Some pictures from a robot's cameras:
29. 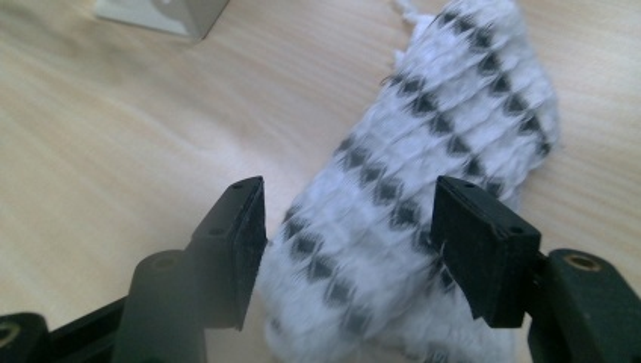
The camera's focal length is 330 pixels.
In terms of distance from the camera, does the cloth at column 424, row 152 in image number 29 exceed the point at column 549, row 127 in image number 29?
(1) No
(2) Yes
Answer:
1
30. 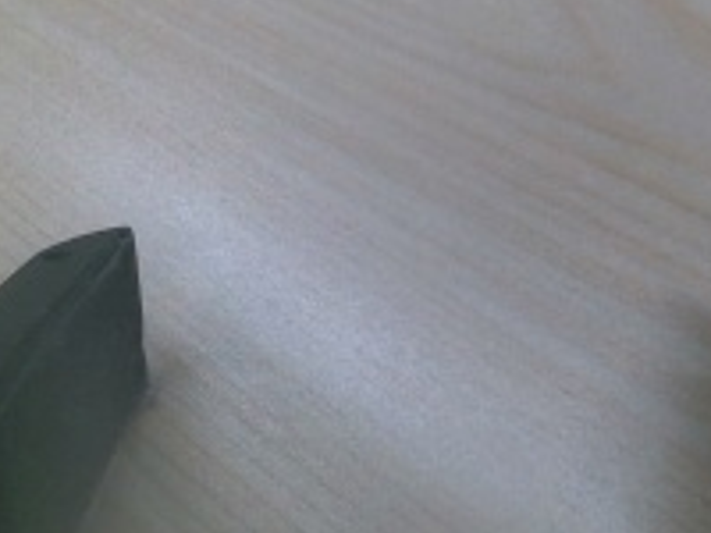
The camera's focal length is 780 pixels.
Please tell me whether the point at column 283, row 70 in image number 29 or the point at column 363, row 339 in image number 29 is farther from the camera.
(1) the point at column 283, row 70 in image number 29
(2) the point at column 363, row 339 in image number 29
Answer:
1
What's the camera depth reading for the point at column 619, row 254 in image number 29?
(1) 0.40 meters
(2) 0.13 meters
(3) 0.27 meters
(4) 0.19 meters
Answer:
2
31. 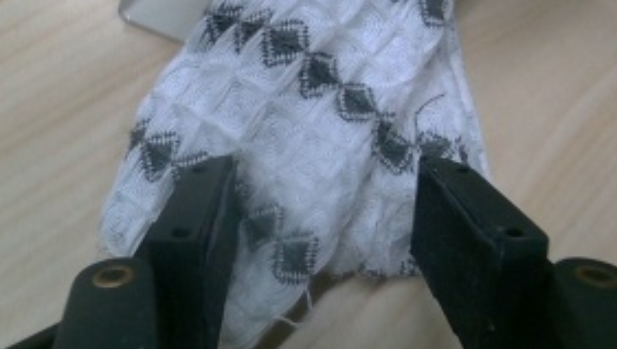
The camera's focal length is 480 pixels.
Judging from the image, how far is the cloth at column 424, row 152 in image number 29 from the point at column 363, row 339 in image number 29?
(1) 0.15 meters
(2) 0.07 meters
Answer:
2
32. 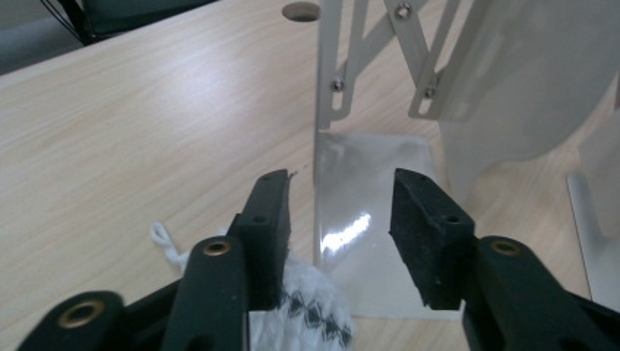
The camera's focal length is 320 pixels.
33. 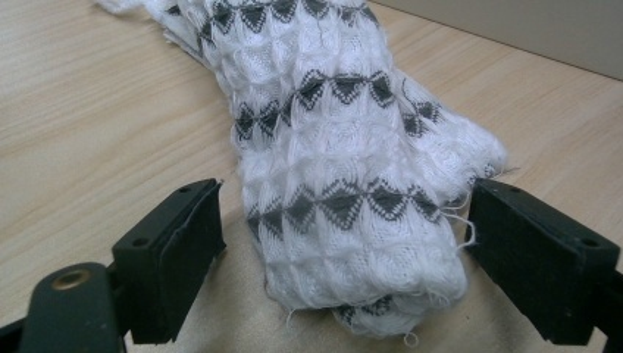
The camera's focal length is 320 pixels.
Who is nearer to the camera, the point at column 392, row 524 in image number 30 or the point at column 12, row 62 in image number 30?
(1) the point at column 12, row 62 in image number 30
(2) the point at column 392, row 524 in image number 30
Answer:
2
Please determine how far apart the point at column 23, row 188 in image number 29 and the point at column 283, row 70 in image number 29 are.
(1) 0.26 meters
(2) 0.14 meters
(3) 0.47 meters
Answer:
2
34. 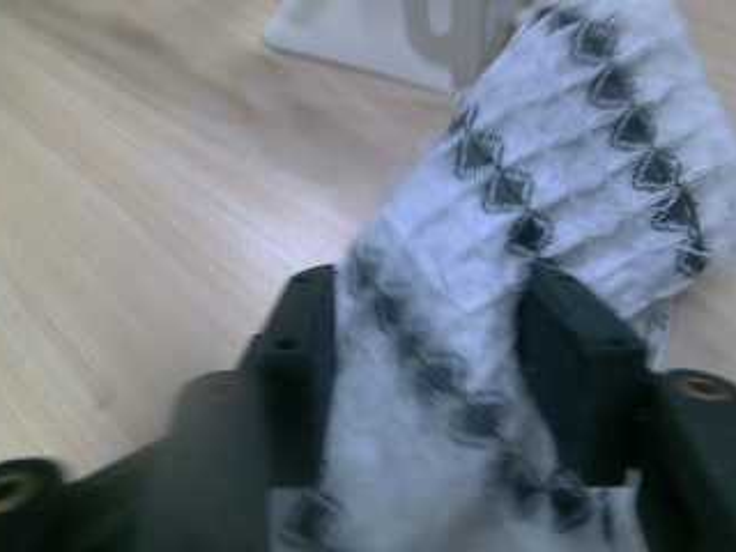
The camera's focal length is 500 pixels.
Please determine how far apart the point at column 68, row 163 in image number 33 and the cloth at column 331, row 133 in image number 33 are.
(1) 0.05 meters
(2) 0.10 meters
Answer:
2
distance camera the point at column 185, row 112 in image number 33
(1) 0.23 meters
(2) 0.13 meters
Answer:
2
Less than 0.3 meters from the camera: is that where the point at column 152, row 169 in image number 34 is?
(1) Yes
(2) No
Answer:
1
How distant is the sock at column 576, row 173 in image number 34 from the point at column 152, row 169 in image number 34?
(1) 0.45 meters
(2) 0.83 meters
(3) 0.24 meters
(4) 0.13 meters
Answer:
4
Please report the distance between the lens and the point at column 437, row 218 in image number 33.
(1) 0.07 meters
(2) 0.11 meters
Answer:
1
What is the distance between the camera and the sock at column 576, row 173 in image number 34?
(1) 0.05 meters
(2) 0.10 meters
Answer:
2
